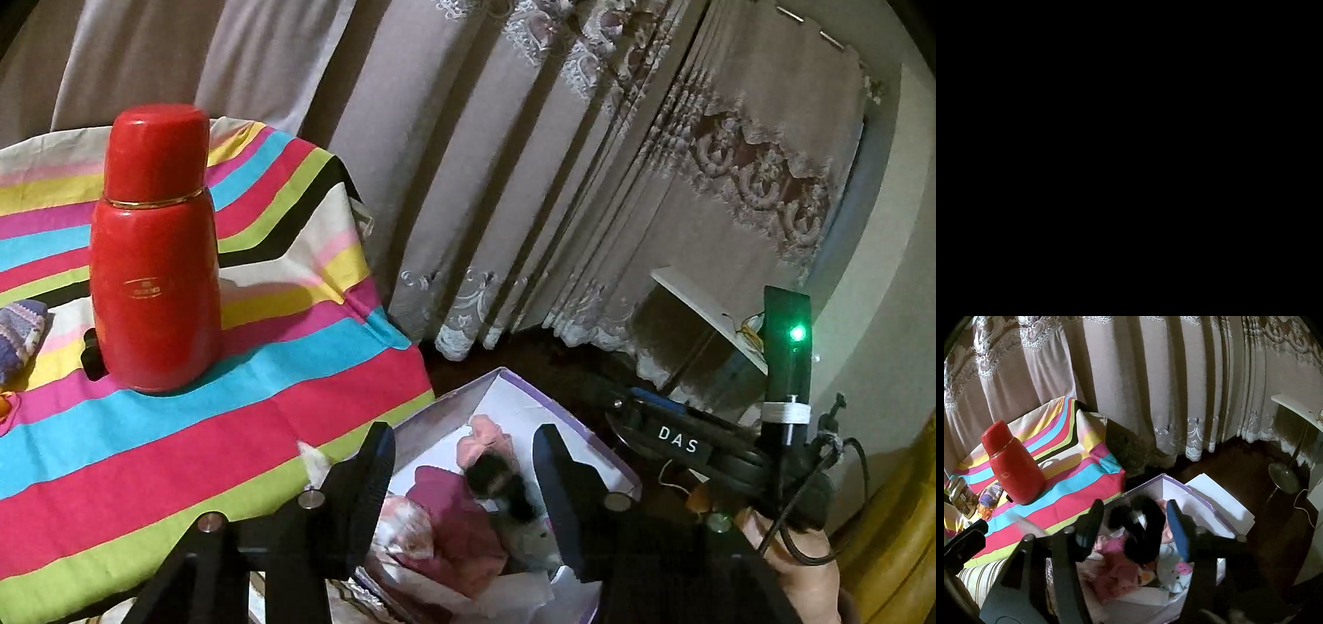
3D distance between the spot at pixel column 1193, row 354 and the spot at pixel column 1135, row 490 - 78.2 centimeters.
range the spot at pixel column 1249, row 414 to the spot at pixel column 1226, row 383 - 52.3 centimeters.
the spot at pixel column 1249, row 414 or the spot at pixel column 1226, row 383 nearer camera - The spot at pixel column 1226, row 383.
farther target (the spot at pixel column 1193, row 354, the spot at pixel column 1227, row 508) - The spot at pixel column 1193, row 354.
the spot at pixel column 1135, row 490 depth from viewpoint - 30.5 centimeters.
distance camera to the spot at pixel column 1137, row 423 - 76.0 centimeters.
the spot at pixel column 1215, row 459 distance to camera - 120.6 centimeters.
